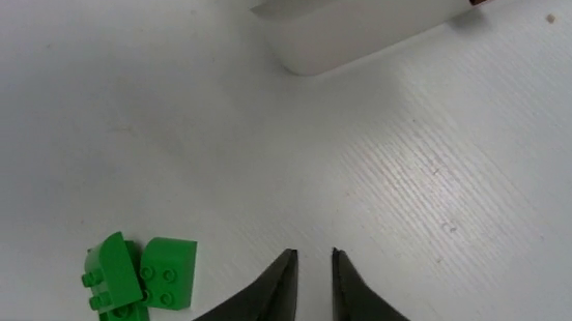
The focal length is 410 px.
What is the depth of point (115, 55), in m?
0.311
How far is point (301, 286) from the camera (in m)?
0.283
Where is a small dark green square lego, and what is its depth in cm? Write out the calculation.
Position in the image: (135, 314)
Endpoints: (99, 314), (148, 314)
Apparent span = 148 - 99 = 49 px
Physical span ≈ 3.5 cm
Distance from the camera = focal length × physical span / apparent span = 410 × 3.5 / 49 = 29.3 cm
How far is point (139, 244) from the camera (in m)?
0.300
